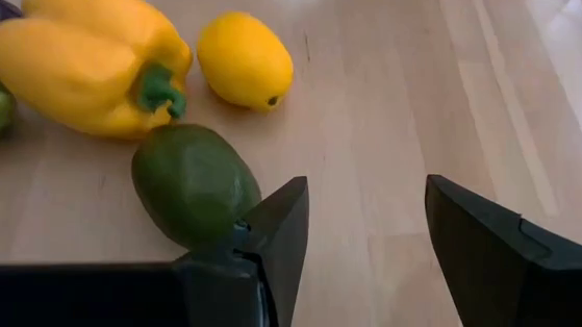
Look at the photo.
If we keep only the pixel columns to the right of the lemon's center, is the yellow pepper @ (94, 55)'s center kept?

No.

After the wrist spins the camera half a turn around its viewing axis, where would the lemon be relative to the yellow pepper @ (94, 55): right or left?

Left.

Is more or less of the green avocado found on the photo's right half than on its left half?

Less.

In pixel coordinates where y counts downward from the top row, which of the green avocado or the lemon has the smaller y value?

The lemon.

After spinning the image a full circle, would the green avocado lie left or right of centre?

Left.

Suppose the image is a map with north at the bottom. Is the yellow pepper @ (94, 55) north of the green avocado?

No.

